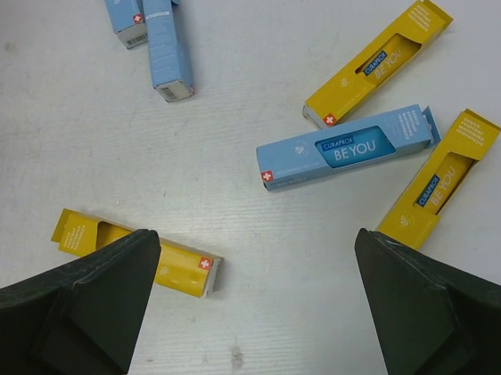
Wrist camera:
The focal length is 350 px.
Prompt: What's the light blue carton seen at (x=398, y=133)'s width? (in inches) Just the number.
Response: 1.7

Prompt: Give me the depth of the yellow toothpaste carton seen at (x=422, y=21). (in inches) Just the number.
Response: 13.4

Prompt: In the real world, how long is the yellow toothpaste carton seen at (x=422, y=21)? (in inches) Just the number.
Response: 6.9

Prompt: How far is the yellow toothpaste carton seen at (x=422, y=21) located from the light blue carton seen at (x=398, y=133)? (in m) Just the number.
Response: 0.119

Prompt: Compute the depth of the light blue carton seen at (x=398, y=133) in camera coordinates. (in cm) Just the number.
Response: 31.9

